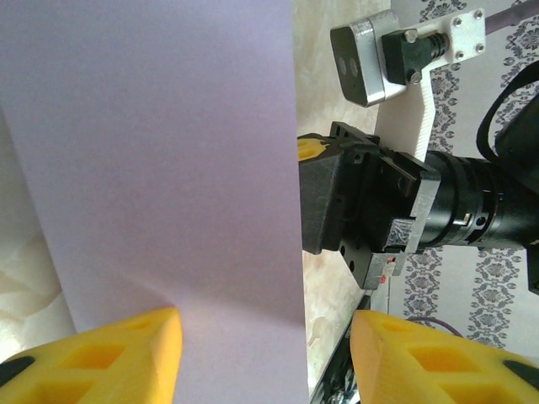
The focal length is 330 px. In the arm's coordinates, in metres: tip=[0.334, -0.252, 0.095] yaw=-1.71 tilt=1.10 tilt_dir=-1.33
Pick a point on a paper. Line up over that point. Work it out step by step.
Paper: at (150, 109)
Spot straight below the gripper: (254, 322)
Gap right in the picture ≈ -0.021 m
Gap up in the picture ≈ 0.058 m
Picture right, in the arm's axes = (cos(yaw), sin(yaw)) = (cos(-1.71), sin(-1.71)) = (-0.139, -0.990)
Picture up, in the arm's axes = (-sin(yaw), cos(yaw)) = (0.990, -0.139)
Move = gap right × picture right + gap up × picture up = -0.021 × (-0.139, -0.990) + 0.058 × (0.990, -0.139) = (0.060, 0.013) m
New position = tip + move = (0.334, -0.252) + (0.060, 0.013) = (0.394, -0.239) m
Length of the move = √(0.060² + 0.013²) = 0.061 m
Lined up before moving (within 0.02 m)? 0.061 ≥ 0.02, so no
